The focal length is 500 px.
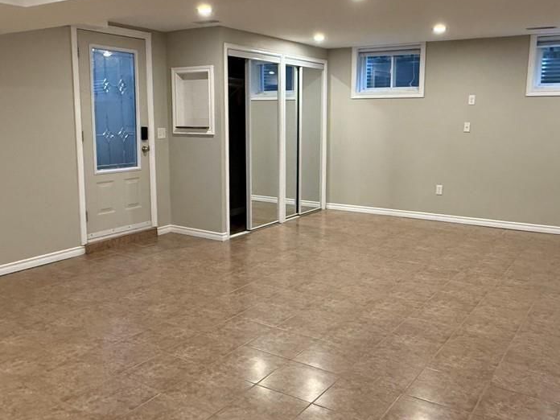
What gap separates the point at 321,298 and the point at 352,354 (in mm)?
927

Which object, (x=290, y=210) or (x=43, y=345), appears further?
(x=290, y=210)

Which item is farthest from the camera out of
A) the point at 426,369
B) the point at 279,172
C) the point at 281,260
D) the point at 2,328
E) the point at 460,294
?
the point at 279,172

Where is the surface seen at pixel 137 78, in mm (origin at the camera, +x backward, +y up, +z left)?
(-5338, 1402, 1521)

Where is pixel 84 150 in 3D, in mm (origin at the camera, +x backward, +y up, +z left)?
(-4884, 575, 1899)

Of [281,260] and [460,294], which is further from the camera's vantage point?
[281,260]

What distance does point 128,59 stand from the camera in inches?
207

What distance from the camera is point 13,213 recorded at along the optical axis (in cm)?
437

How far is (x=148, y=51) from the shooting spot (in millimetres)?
5411

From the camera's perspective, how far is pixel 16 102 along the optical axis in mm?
4298

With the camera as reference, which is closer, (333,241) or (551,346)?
(551,346)

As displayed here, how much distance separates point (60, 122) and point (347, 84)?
3882mm

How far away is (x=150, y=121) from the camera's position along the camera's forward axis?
551 cm

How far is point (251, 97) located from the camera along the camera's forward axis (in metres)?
5.86

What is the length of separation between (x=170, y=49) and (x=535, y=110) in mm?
4233

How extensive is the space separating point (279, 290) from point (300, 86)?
3431 mm

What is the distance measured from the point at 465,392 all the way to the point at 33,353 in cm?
242

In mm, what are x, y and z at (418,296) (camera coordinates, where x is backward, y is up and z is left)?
(-3925, -669, -1076)

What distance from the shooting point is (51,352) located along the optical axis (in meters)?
3.00

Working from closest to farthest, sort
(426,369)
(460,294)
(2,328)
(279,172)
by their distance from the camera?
(426,369) < (2,328) < (460,294) < (279,172)

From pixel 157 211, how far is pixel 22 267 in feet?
5.29

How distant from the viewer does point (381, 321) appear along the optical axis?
11.3 feet

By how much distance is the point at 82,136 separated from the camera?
4845 mm
